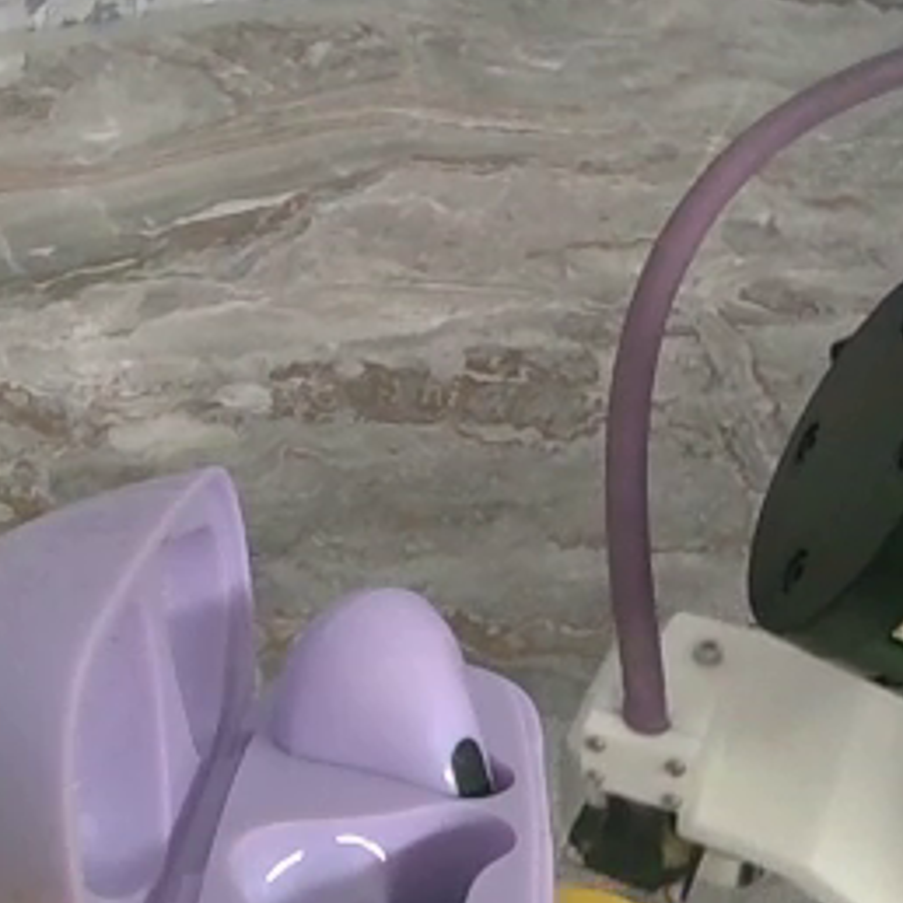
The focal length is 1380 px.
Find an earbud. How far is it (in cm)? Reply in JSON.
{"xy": [372, 687], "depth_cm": 8.5}
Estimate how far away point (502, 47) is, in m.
0.613
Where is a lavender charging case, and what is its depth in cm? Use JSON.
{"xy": [99, 803], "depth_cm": 7.2}
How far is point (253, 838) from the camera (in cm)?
7.7
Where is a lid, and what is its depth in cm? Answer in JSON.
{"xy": [78, 677], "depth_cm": 7.0}
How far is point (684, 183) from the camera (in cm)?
57.2
